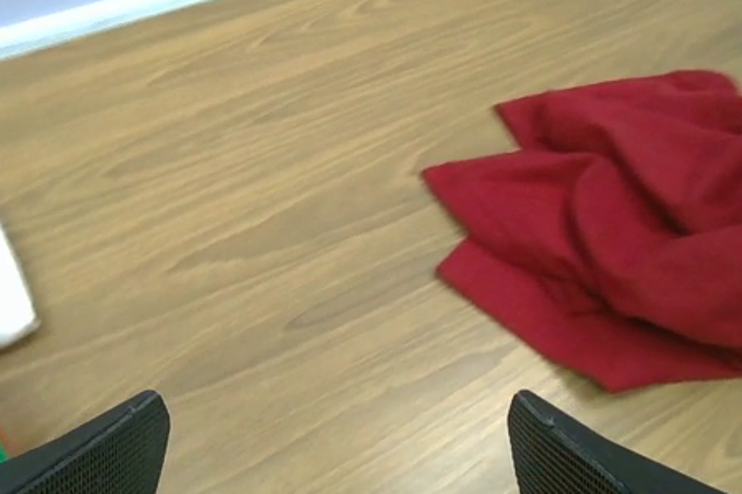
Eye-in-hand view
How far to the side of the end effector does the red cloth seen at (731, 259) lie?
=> right: 21.9 cm
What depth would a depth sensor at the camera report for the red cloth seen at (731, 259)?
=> 36.7 cm
